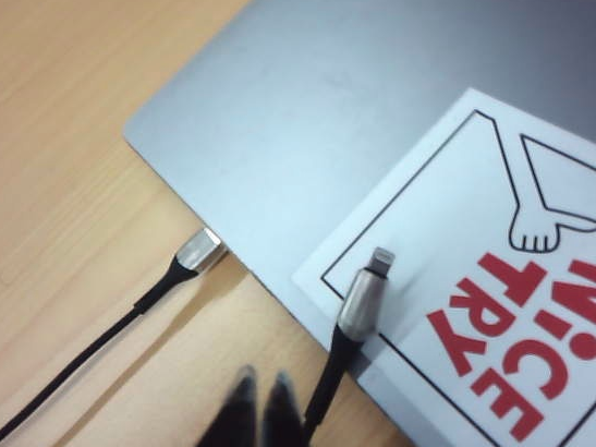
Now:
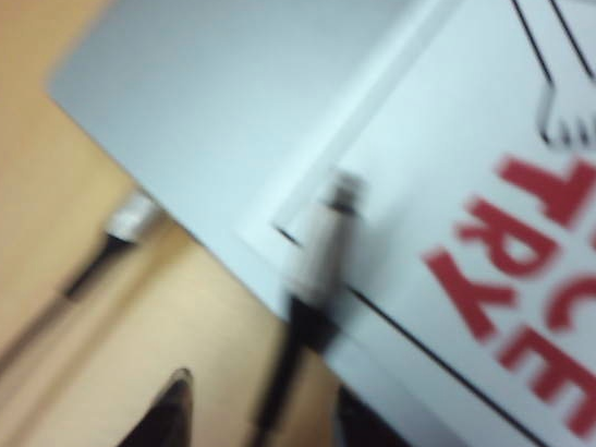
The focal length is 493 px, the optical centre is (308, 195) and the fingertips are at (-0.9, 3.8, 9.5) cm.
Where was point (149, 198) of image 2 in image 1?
[213, 239]
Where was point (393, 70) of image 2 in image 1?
[413, 175]
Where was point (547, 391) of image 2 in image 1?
[501, 412]
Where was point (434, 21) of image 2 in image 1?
[444, 145]
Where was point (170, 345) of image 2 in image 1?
[218, 356]
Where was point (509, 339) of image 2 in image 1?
[480, 376]
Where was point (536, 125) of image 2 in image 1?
[507, 234]
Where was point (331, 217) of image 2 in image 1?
[373, 280]
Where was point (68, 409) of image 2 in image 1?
[130, 401]
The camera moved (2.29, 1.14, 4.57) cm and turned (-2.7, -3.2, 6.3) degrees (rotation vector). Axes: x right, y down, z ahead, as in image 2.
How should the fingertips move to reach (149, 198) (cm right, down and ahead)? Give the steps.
Same point in image 1: (213, 239)
Lens distortion: small
Corrected for the turn = (213, 239) rotated by (2.7, 3.2, -6.3) degrees = (246, 224)
Shift in x = 246 − 149 = 97 px
Pixels from centre = 246 − 308 = -62 px
Depth = (focal length × move right − pixels from centre × move ahead) / shift = (493 × 2.29 − (-62) × 4.57) / 97 = (1128.97 − (-283.34)) / 97 = 1412.31 / 97 = 14.6 cm
Right of the camera = (x − centre x) × depth / focal length = (149 − 308) × 14.6 / 493 = -4.7 cm
Down from the camera = (y − centre y) × depth / focal length = (198 − 195) × 14.6 / 493 = 0.1 cm
Offset = (right, down, depth) − fingertips = (-4.7, 0.1, 14.6) − (-0.9, 3.8, 9.5) = (-3.8, -3.7, 5.1) cm
Is that point where the fingertips would close? no
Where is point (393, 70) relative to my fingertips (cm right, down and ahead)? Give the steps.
Same point in image 1: (413, 175)
Lens distortion: small
Corrected for the turn = (413, 175) rotated by (2.7, 3.2, -6.3) degrees = (438, 138)
Shift in y = 138 − 70 = 68 px
Pixels from centre = 138 − 195 = -57 px
Depth = (focal length × move down − pixels from centre × move ahead) / shift = (493 × 1.14 − (-57) × 4.57) / 68 = (562.02 − (-260.49)) / 68 = 822.51 / 68 = 12.1 cm
Right of the camera = (x − centre x) × depth / focal length = (393 − 308) × 12.1 / 493 = 2.1 cm
Down from the camera = (y − centre y) × depth / focal length = (70 − 195) × 12.1 / 493 = -3.1 cm
Offset = (right, down, depth) − fingertips = (2.1, -3.1, 12.1) − (-0.9, 3.8, 9.5) = (3.0, -6.9, 2.6) cm
Is that point where the fingertips would close? no
